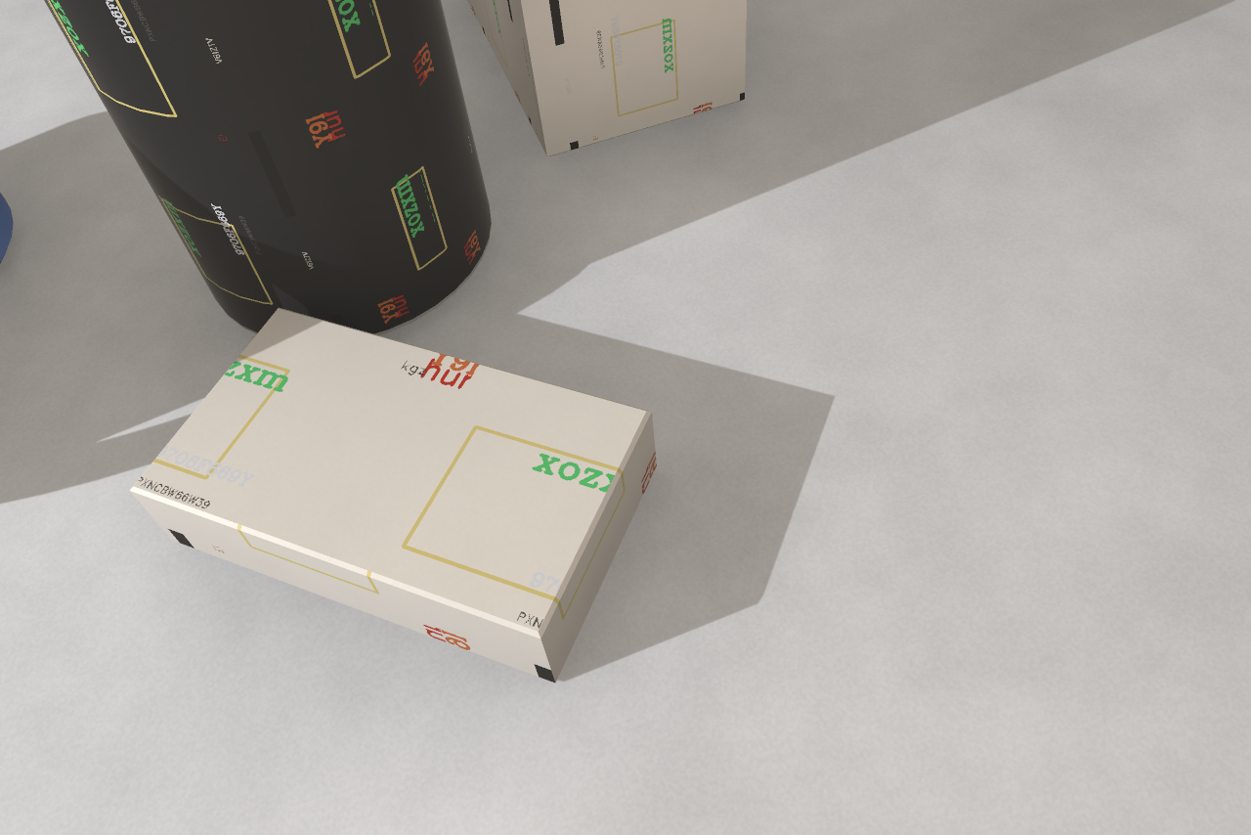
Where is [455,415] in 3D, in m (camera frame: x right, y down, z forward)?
(-0.034, 0.000, 0.202)

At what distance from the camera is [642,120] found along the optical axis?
0.932ft

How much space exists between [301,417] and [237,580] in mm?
36

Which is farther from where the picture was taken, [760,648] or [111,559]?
[111,559]

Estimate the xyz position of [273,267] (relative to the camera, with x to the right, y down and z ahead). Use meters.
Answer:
(-0.077, -0.033, 0.220)

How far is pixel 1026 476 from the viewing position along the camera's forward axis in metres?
0.21

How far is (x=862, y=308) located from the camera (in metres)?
0.24

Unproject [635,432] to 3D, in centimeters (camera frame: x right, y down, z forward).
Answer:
(0.2, 0.3, 19.6)

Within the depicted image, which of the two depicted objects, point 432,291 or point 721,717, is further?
point 432,291

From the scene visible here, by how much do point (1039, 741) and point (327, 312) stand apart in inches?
6.76

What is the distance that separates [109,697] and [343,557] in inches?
2.21

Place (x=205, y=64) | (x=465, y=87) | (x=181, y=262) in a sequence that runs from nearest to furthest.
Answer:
1. (x=205, y=64)
2. (x=181, y=262)
3. (x=465, y=87)

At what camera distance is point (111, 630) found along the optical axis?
20.2 centimetres

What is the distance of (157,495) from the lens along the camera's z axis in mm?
196

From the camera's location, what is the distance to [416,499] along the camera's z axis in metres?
0.19

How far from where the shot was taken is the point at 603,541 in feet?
0.63

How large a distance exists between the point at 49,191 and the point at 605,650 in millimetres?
221

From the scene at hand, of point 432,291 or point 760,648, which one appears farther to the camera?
point 432,291

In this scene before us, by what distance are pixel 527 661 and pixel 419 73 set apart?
12.0 cm

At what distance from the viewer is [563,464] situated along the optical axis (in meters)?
0.19

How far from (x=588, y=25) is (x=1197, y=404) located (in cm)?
16.9

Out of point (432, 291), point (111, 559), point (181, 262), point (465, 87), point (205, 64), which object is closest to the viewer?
point (205, 64)

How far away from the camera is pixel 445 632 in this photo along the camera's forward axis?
18.9 centimetres
